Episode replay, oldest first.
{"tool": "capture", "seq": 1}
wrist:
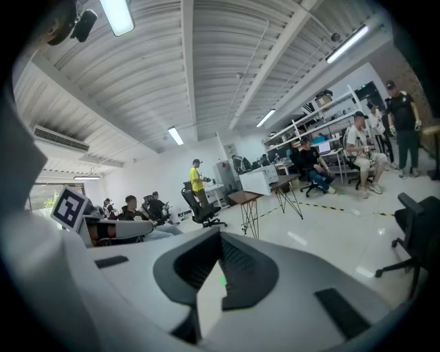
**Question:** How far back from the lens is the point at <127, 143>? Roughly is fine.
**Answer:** 259 centimeters

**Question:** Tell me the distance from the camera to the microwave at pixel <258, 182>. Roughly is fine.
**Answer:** 108 centimeters

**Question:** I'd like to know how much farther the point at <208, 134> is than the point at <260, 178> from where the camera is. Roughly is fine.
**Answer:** 335 centimeters

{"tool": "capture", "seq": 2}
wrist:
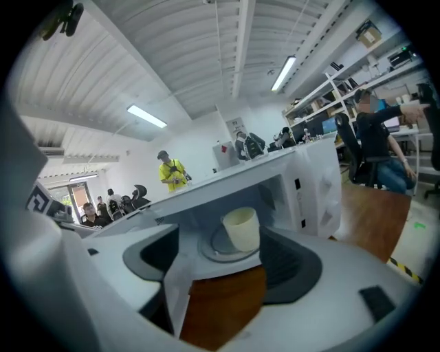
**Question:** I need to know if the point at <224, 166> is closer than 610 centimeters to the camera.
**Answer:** yes

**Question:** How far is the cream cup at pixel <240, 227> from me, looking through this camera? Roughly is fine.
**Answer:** 22 centimeters

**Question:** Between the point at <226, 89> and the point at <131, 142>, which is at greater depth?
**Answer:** the point at <131, 142>

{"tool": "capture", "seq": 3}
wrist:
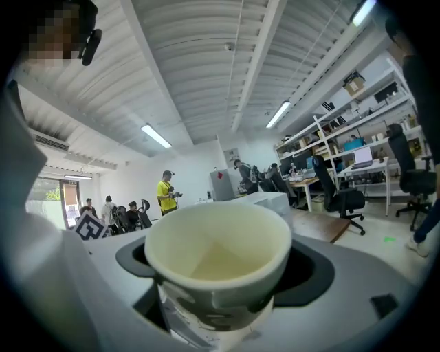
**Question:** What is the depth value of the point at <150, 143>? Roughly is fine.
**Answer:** 289 centimeters

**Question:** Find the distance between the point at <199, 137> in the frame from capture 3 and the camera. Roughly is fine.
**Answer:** 358 centimeters

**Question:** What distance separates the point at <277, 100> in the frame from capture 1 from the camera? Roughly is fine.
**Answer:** 298 centimeters

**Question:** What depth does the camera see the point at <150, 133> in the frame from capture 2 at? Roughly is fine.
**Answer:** 294 centimeters

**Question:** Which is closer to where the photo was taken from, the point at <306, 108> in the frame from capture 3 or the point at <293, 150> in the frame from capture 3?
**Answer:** the point at <306, 108> in the frame from capture 3

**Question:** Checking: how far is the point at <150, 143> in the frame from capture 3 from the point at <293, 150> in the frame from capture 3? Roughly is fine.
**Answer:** 502 centimeters

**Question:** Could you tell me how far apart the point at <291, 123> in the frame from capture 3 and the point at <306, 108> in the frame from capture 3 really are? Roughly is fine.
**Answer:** 81 centimeters

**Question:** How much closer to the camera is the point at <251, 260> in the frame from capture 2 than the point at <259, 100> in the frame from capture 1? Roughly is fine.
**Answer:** 258 centimeters

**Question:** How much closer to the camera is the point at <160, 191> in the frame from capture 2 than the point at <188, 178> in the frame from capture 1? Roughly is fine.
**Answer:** 76 centimeters

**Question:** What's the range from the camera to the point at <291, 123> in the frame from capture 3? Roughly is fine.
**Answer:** 302 centimeters

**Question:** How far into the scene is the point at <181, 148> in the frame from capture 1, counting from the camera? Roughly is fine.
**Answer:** 409 centimeters

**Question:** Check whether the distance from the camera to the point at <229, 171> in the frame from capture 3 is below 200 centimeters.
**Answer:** no

